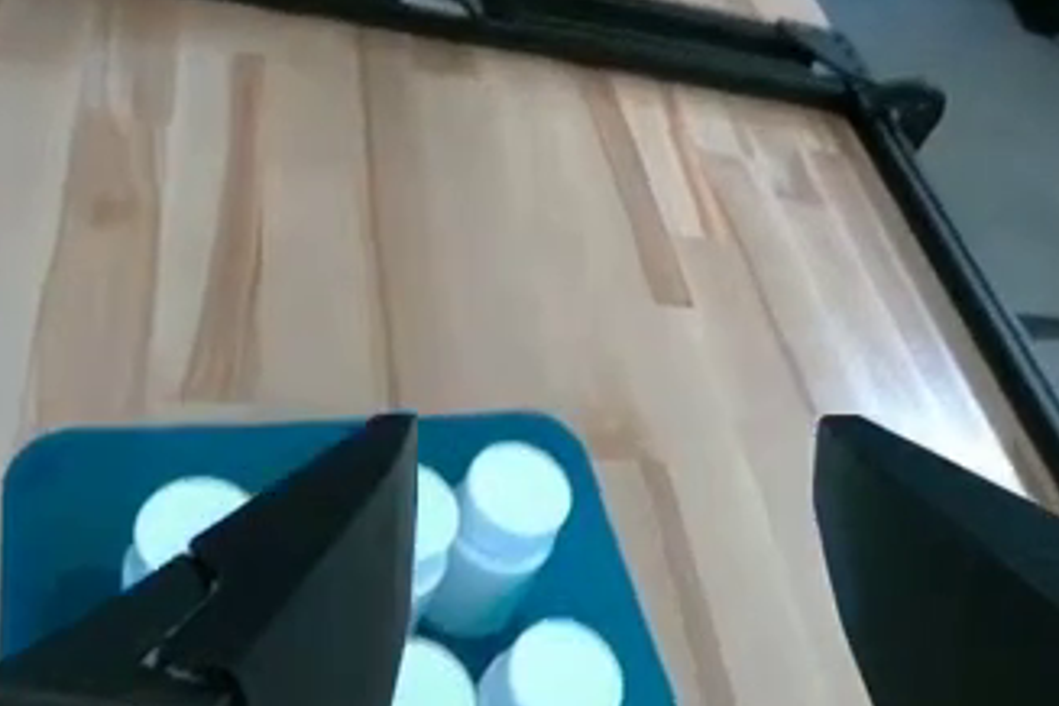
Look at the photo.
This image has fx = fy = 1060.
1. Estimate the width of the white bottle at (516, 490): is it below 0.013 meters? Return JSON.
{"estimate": false}
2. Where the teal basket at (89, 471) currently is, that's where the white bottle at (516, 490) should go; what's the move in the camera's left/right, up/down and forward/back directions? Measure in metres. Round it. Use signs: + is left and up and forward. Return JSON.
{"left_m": 0.13, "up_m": 0.01, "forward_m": -0.02}
